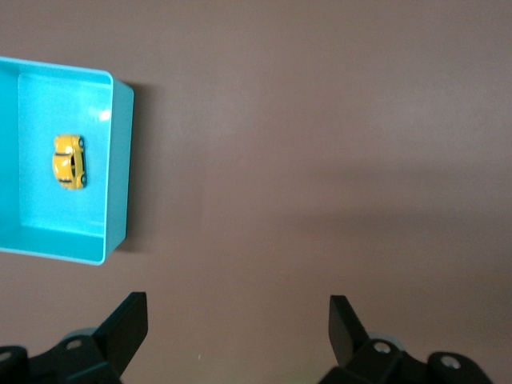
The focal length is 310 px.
Would the turquoise bin @ 49,100 need to be nudged right or left to be horizontally centred in the image? Answer: Right
Would the yellow beetle car have to shift to the right or to the left to be centred horizontally in the shot? Answer: Right
